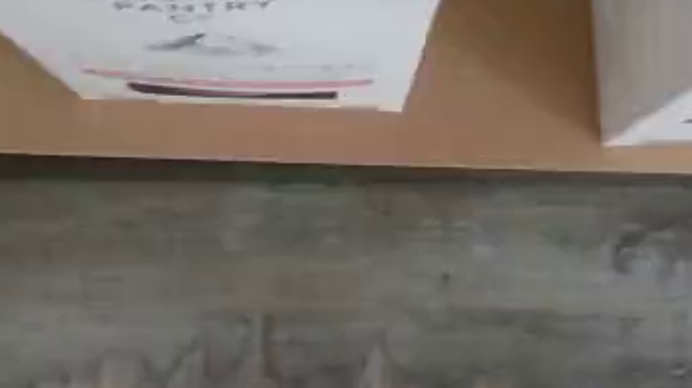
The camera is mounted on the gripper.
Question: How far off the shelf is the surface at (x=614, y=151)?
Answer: ~0.0 centimetres.

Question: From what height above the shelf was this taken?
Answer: ~44.4 centimetres.

